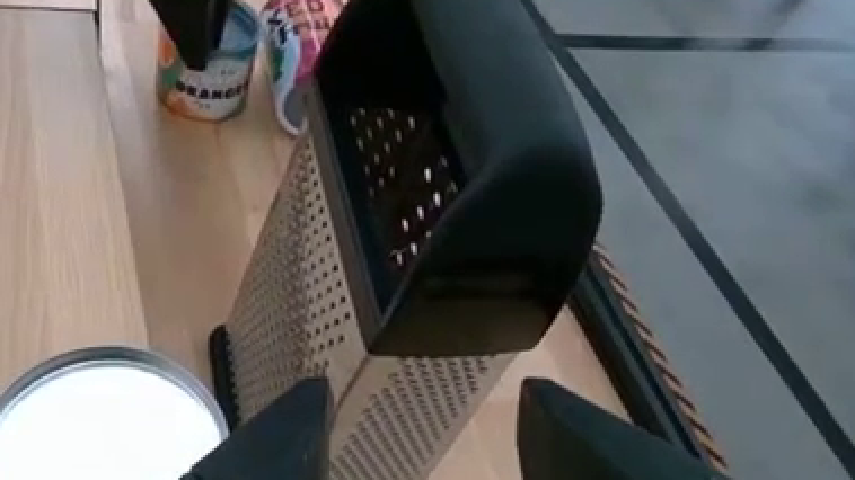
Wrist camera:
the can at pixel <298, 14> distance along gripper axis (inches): 16.4
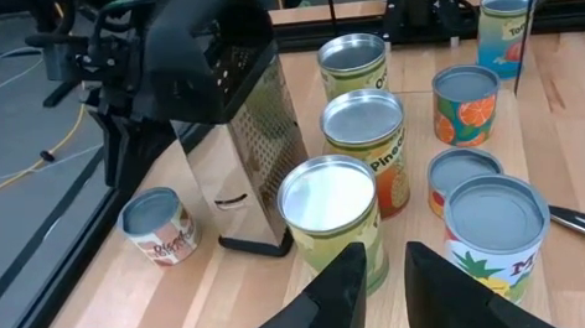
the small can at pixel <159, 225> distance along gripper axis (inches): 10.4
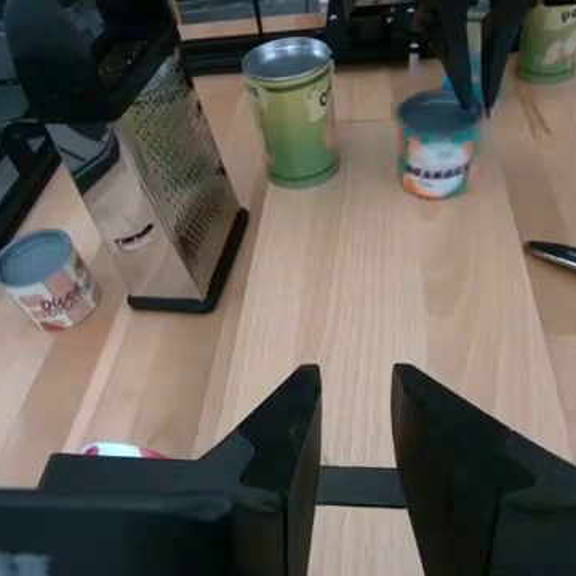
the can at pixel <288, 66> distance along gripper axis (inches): 12.8
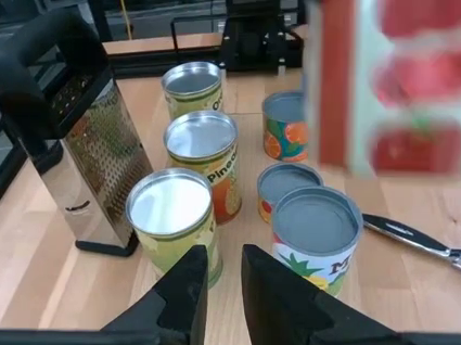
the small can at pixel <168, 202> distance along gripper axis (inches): 6.3
